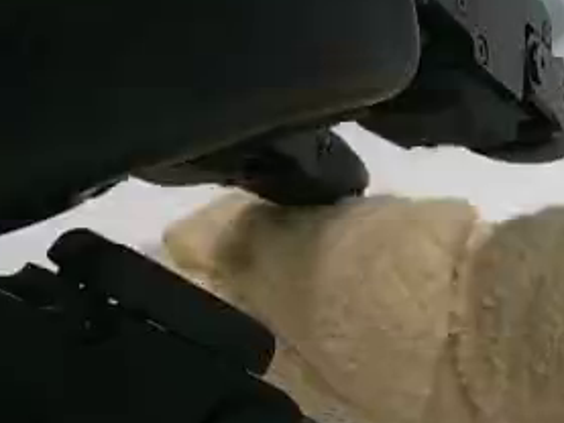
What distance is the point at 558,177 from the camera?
26.4cm

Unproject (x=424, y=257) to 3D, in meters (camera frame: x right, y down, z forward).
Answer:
(0.029, 0.009, 0.159)

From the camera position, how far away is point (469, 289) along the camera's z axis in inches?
6.18

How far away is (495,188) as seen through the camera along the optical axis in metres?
0.275

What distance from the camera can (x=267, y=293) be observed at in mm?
175

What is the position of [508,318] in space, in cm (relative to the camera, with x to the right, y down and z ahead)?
(4.4, 2.1, 15.1)

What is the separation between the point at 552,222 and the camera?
0.155 m

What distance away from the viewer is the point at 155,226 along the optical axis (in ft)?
1.202

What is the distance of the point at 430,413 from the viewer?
166mm

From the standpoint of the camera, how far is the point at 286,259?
173mm

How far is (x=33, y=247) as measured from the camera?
0.405 m

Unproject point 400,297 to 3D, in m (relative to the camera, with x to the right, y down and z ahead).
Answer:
(0.024, 0.017, 0.160)
